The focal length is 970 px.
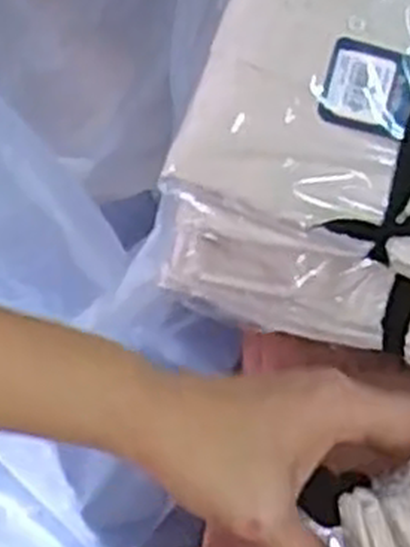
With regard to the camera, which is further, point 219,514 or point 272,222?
point 272,222

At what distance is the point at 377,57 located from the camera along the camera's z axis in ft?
1.73

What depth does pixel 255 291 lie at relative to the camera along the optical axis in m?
0.61

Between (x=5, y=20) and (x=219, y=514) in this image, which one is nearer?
(x=219, y=514)

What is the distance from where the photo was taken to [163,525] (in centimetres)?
110.5

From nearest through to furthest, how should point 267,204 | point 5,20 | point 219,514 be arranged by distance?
point 219,514 → point 267,204 → point 5,20

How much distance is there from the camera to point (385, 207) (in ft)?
1.77

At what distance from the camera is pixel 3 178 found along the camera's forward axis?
0.94 m

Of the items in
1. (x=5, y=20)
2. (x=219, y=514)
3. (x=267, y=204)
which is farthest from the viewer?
(x=5, y=20)

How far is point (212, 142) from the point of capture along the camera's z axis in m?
0.54

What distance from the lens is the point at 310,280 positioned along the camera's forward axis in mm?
601

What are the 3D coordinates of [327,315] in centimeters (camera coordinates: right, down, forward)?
(7.8, 2.7, 61.1)

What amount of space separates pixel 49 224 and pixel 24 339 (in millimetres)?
582

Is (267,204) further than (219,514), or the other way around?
(267,204)

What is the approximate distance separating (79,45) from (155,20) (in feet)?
0.43

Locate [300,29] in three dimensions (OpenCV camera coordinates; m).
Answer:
(0.053, -0.133, 0.534)

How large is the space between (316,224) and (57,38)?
2.258 ft

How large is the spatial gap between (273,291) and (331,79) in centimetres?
14.3

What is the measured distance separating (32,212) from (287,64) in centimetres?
47.6

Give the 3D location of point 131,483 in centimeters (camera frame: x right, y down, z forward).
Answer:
(-8.1, 23.5, 108.5)

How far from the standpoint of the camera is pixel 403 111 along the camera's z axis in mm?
529

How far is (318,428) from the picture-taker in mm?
393

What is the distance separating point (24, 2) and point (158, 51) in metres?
0.16
